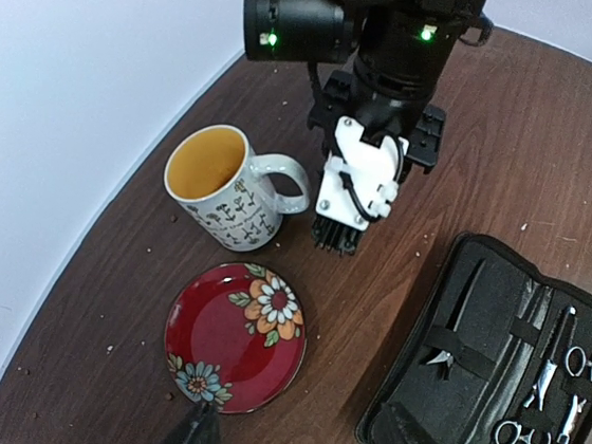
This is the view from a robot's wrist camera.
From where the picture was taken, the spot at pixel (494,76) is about 43.3 centimetres away.
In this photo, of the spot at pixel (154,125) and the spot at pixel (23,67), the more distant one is the spot at pixel (154,125).
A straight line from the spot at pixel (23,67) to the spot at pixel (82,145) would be 15.3 centimetres long.
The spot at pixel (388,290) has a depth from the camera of 34.0 centimetres.
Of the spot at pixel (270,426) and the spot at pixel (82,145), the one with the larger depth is the spot at pixel (82,145).
